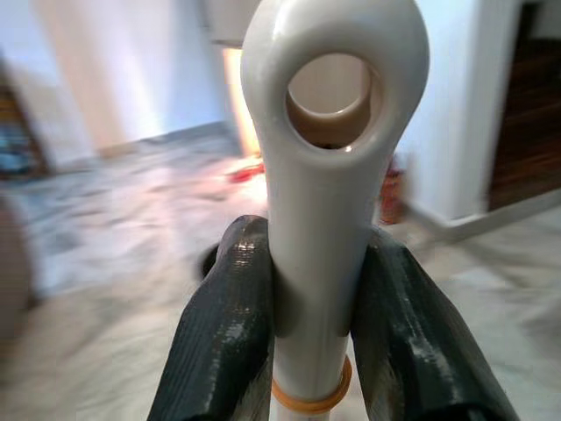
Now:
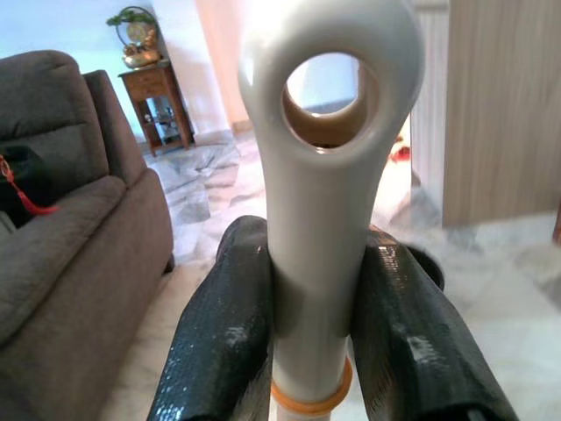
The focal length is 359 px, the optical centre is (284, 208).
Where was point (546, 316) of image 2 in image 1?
hidden
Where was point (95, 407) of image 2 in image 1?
out of view
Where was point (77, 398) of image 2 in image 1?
out of view
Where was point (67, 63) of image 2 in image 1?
out of view
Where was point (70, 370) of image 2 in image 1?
out of view
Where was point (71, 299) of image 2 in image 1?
out of view
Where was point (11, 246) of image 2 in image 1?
out of view
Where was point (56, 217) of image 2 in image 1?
out of view
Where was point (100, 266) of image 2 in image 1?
out of view
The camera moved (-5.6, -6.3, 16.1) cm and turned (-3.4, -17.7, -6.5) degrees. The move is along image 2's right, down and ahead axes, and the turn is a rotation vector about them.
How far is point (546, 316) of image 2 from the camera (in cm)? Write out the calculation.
Match in image 1: hidden, so can't triangulate
Estimated depth ≈ 98.7 cm
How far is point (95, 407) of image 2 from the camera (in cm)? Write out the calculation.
Match in image 1: out of view, so can't triangulate
Estimated depth ≈ 89.4 cm
